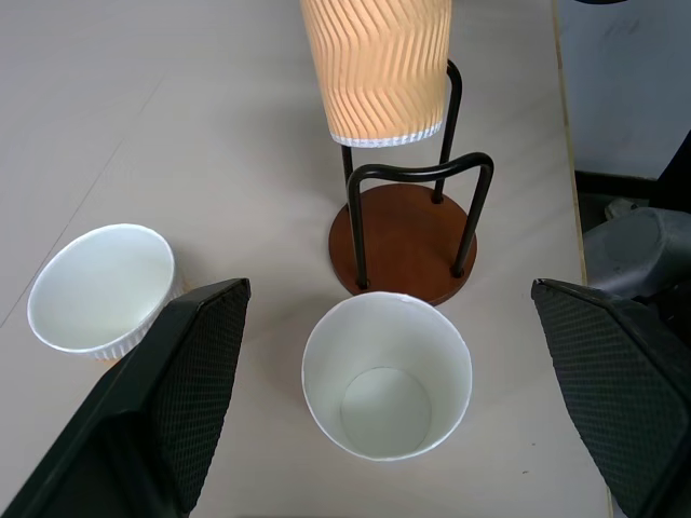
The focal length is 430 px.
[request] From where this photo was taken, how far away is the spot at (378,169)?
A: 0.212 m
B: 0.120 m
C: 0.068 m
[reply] A
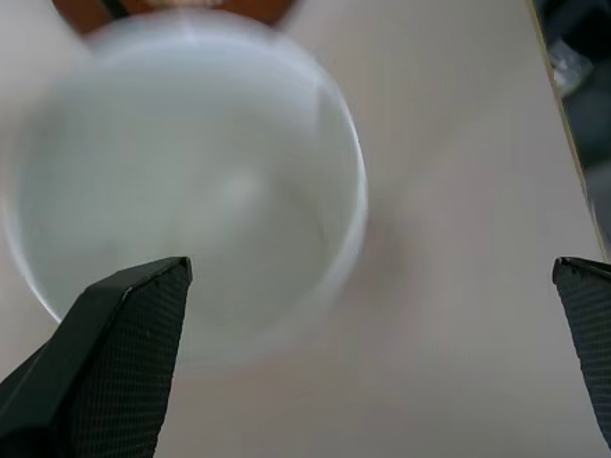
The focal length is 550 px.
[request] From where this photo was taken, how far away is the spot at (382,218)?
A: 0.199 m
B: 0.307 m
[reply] A
